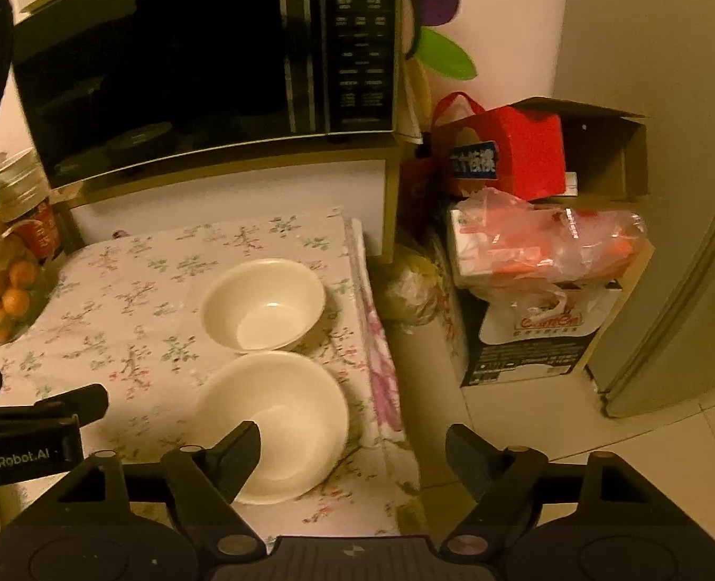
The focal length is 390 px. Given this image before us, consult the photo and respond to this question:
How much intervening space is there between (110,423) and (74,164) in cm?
32.3

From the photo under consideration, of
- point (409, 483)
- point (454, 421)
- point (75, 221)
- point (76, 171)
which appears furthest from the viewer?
point (454, 421)

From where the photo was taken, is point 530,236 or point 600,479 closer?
point 600,479

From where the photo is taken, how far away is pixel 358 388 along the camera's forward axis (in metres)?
0.32

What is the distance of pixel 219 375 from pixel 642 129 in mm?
604

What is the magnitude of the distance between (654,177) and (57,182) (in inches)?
33.11

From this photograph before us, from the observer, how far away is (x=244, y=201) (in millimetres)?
514

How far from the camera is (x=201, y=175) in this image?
0.48 metres

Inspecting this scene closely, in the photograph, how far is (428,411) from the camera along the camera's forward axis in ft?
2.16

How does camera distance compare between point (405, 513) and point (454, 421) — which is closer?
point (405, 513)

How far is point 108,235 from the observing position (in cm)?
50.9

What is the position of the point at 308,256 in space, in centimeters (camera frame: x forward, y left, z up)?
(45.4, 5.6, 4.0)

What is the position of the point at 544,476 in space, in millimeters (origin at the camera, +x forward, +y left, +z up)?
(73, -42, -41)

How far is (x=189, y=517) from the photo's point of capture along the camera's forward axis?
0.06 m

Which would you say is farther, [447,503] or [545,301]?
[447,503]

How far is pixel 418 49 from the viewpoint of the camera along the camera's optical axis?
0.41 m

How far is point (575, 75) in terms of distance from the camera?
61.6 centimetres

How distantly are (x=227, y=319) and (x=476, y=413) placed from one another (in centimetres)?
48.2

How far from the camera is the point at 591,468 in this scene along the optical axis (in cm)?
7.1

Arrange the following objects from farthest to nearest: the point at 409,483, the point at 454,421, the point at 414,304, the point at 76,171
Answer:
1. the point at 414,304
2. the point at 454,421
3. the point at 76,171
4. the point at 409,483

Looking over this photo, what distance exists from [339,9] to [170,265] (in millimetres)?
353

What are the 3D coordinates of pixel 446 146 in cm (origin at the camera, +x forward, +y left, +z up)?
(68.1, -16.3, 27.1)

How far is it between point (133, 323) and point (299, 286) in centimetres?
19.2
